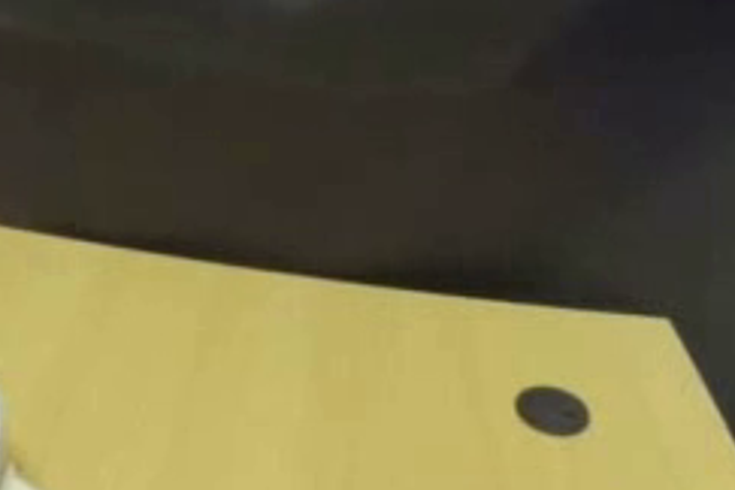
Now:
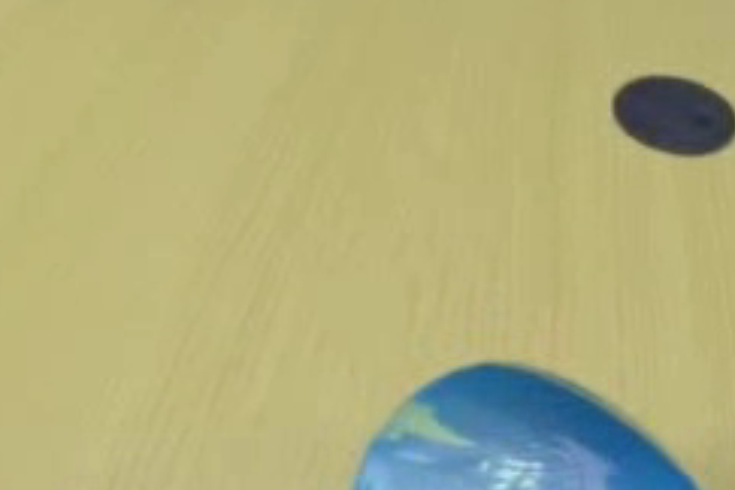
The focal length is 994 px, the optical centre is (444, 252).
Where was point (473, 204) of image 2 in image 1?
[445, 480]
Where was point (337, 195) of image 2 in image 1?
[362, 475]
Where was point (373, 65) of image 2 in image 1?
[357, 382]
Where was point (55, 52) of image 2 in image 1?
[129, 358]
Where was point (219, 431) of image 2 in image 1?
out of view
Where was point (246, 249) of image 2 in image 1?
out of view
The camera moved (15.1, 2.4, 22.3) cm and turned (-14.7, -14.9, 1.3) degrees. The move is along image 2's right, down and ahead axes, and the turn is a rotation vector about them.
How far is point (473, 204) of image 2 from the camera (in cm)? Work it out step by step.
Match in image 1: (445, 480)
Lens distortion: too large to triangulate
Depth: about 38.3 cm
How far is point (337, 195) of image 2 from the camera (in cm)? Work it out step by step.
Match in image 1: (362, 475)
Lens distortion: too large to triangulate
Depth: about 38.2 cm
